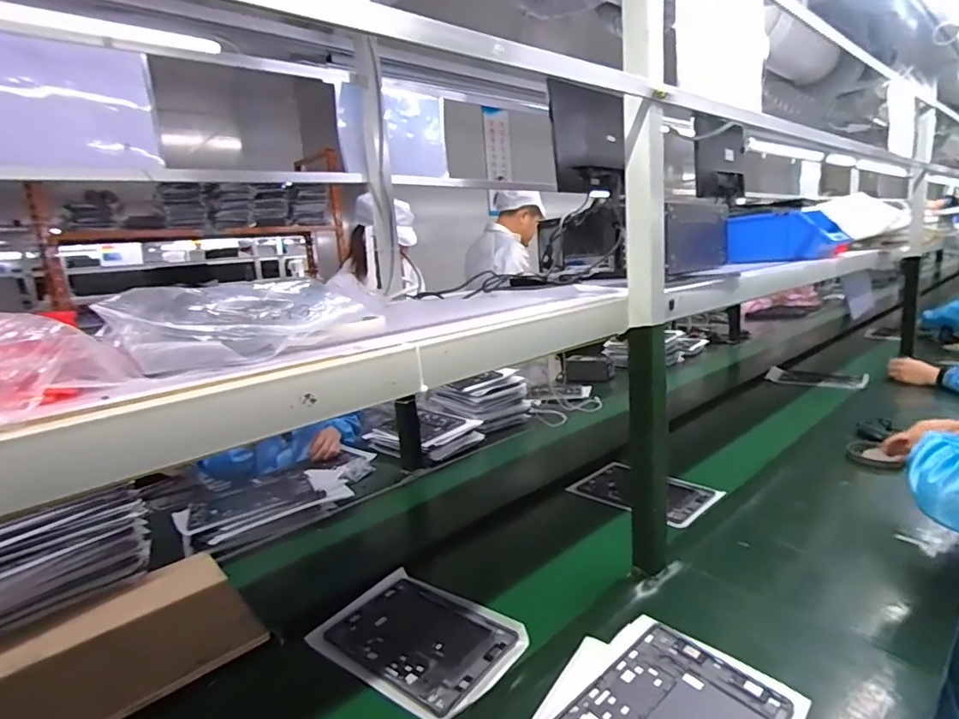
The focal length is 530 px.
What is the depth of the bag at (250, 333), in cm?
53.1
